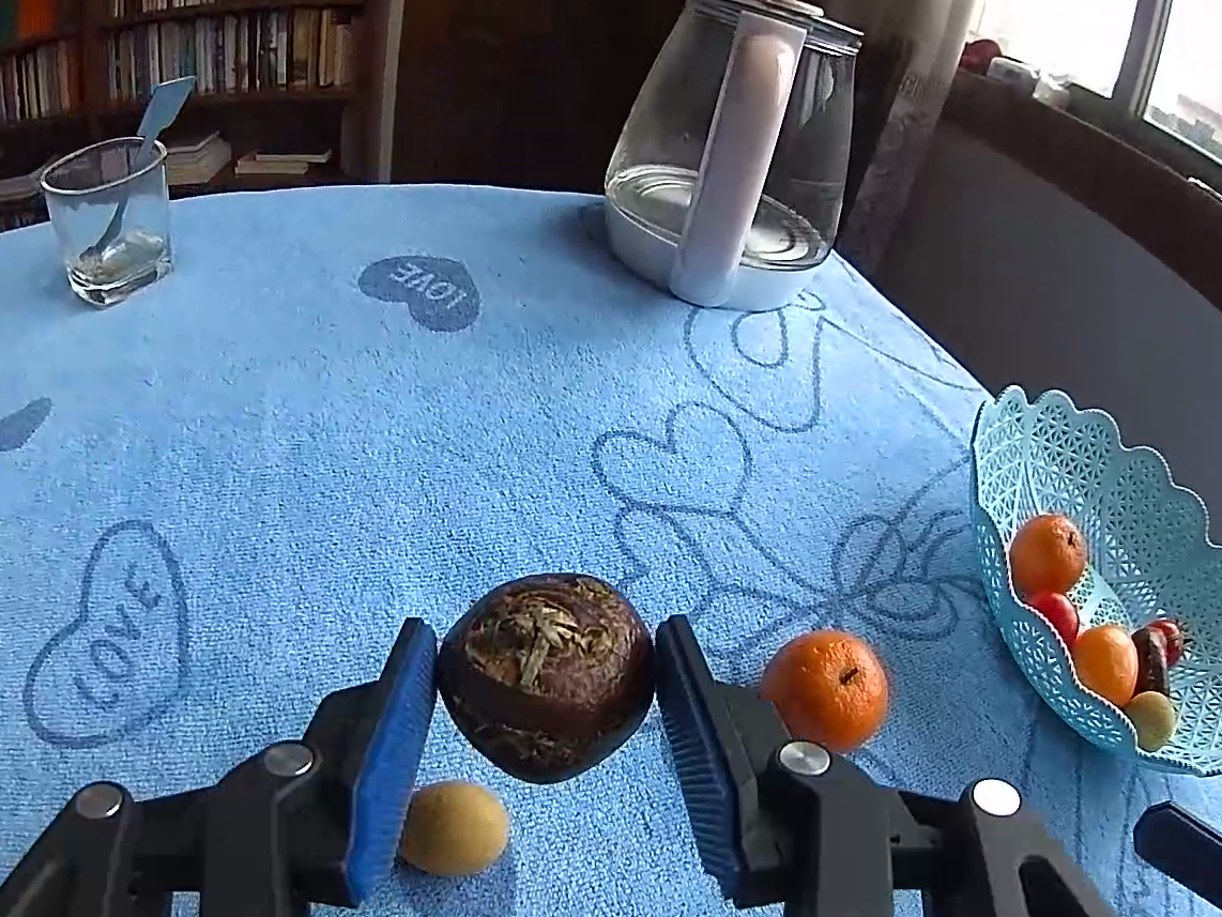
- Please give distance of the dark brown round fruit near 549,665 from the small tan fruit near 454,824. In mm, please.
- 59 millimeters.
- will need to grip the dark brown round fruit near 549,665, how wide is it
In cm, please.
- 4.0 centimeters.
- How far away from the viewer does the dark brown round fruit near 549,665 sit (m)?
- 0.110 meters.
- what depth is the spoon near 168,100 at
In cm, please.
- 23.0 centimeters.
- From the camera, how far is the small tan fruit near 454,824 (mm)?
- 135 millimeters.
